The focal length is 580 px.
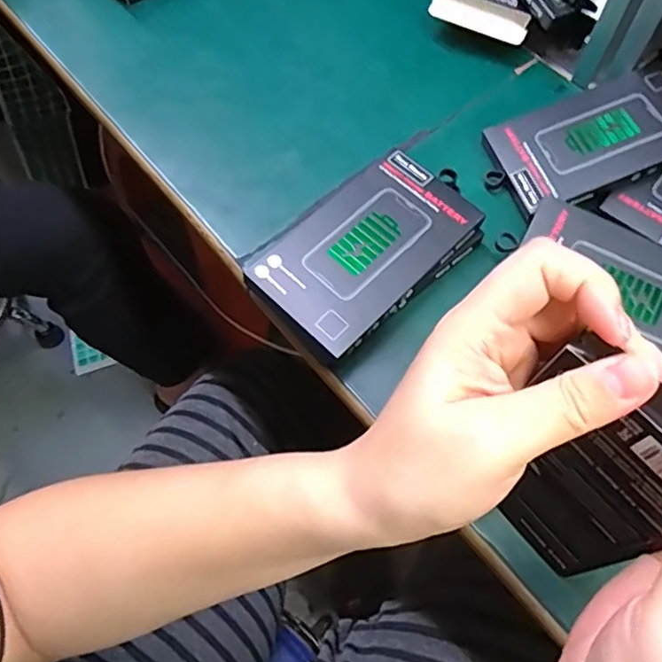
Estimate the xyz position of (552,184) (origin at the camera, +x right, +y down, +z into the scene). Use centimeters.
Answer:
(14.6, -9.7, 37.1)

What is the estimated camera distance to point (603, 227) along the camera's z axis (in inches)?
13.93

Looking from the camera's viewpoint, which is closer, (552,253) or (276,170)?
(552,253)

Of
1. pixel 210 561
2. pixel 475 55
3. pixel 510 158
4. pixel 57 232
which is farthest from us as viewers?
pixel 57 232

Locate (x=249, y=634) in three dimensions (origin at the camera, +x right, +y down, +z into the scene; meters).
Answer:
(-0.067, 0.251, 0.503)

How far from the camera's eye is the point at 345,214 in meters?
0.354

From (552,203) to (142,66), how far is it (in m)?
0.326

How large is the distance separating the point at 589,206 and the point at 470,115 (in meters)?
0.114

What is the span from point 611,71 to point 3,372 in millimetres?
1079

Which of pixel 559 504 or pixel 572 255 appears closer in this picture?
pixel 572 255

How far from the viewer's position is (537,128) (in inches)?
15.28

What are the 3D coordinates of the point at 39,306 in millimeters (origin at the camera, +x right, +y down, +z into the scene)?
(-551, -50, 1127)

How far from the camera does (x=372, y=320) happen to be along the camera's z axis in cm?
32.4

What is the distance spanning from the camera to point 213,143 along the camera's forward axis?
415mm

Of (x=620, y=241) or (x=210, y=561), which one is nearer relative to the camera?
(x=210, y=561)

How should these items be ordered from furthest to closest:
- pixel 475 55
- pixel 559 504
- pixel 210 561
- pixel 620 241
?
1. pixel 475 55
2. pixel 620 241
3. pixel 559 504
4. pixel 210 561

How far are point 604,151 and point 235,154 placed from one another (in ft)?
0.828

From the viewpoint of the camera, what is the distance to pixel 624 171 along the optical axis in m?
0.363

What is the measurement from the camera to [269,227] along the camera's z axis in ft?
1.246

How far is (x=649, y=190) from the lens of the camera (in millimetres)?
369

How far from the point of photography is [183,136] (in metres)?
0.422

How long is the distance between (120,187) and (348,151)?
1.924ft

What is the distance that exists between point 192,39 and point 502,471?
41.9cm
